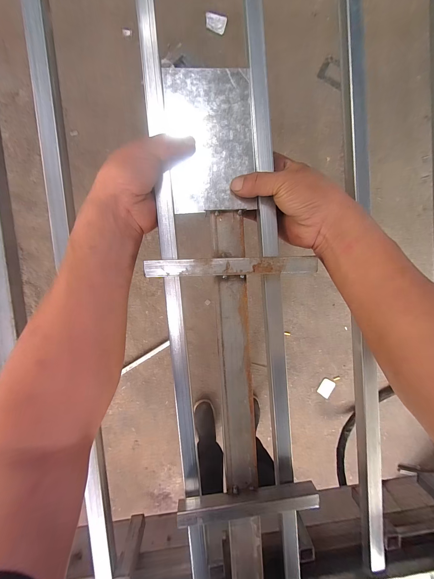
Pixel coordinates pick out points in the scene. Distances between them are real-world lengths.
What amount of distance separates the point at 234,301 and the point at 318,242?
0.115 m

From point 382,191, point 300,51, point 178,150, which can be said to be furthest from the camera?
point 382,191

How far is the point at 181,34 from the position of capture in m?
1.003

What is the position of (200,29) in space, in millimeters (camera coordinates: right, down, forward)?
(-71, -1146, 1008)

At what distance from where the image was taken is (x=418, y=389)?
0.210 meters

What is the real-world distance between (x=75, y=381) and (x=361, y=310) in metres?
0.287

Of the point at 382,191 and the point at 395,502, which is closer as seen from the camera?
the point at 395,502

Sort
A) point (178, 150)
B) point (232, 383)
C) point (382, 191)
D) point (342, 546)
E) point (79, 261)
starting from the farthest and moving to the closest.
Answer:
point (382, 191) > point (342, 546) > point (232, 383) > point (178, 150) > point (79, 261)

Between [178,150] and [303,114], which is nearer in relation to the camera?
[178,150]

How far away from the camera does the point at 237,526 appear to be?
0.959 ft

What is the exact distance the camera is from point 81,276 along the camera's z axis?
219mm

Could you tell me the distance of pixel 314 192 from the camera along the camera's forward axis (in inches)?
9.08

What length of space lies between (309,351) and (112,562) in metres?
1.015

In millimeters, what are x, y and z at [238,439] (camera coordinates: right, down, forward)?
(27, 186, 285)

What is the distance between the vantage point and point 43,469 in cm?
18.0

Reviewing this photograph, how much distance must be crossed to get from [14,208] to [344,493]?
2.387 feet

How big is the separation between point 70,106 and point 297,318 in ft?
4.503

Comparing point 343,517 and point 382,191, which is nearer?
point 343,517

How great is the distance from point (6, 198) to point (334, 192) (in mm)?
483

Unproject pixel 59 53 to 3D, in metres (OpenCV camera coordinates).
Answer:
(-0.634, -0.951, 0.923)

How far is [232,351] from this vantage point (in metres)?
0.280

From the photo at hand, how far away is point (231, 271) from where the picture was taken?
0.836ft

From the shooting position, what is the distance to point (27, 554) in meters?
0.147
